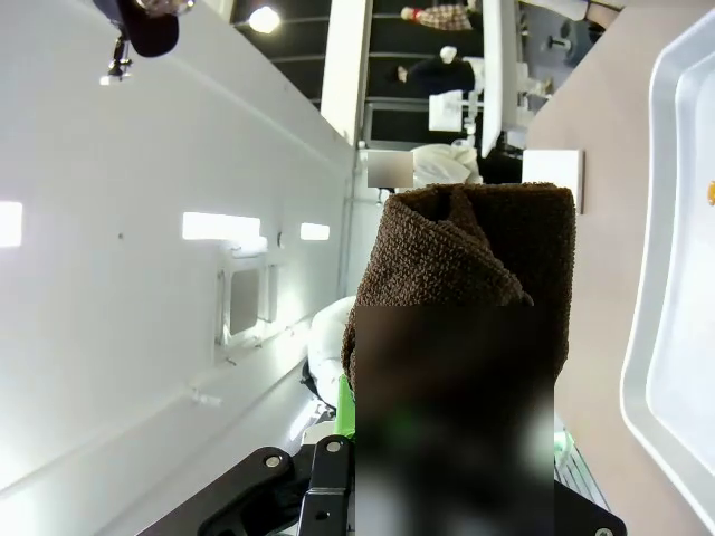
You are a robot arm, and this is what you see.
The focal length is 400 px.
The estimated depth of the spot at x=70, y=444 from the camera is 5.2ft.
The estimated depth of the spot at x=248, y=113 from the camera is 10.3ft.
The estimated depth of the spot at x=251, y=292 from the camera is 11.3ft.
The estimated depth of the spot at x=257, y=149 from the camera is 11.0ft.
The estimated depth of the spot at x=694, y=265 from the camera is 0.9ft.
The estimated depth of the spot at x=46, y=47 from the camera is 4.1ft.
